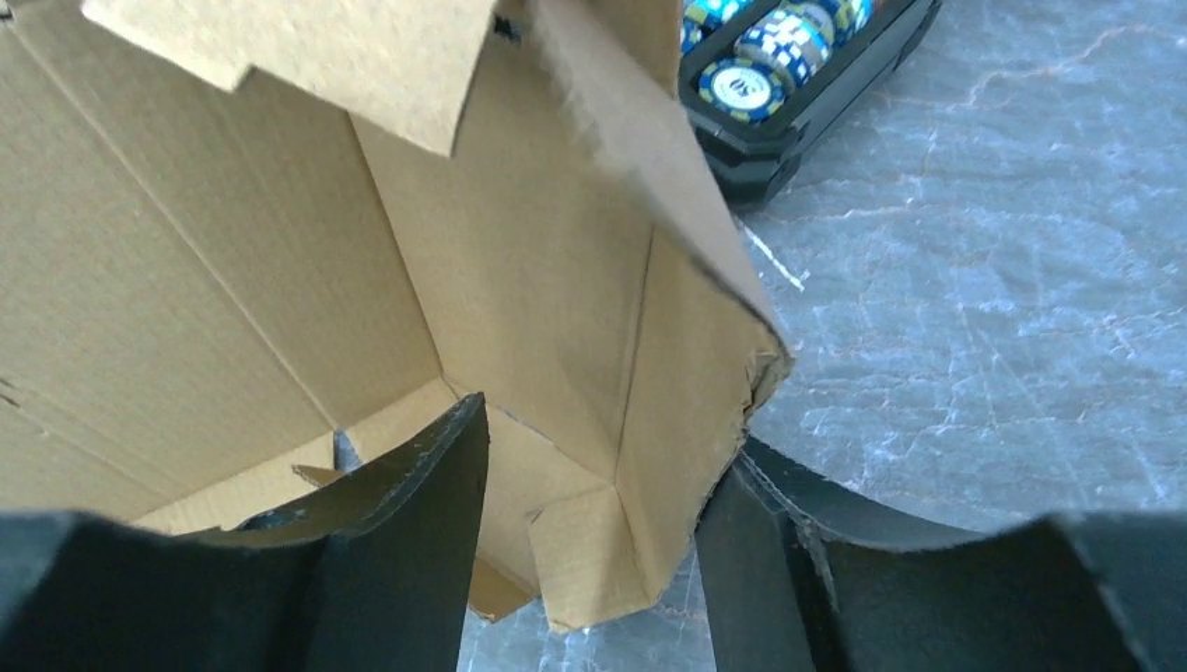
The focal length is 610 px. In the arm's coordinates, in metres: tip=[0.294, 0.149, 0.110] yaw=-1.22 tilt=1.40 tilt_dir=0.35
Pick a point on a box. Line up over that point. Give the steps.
Box: at (360, 213)
Where the gripper would land: (584, 505)
Gap right in the image ~ -0.068 m
Gap up in the image ~ 0.064 m
Image right, in the arm's axes = (cos(yaw), sin(yaw)) = (cos(-1.22), sin(-1.22)) = (0.344, -0.939)
Image up, in the arm's axes = (-sin(yaw), cos(yaw)) = (0.939, 0.344)
Move = gap right * image right + gap up * image up = -0.068 * (0.344, -0.939) + 0.064 * (0.939, 0.344) = (0.037, 0.086) m
New position = tip + move = (0.294, 0.149) + (0.037, 0.086) = (0.331, 0.235) m
Length of the move = sqrt(0.037**2 + 0.086**2) = 0.094 m
Lined up to begin with (within 0.02 m)? 0.094 >= 0.02, so no
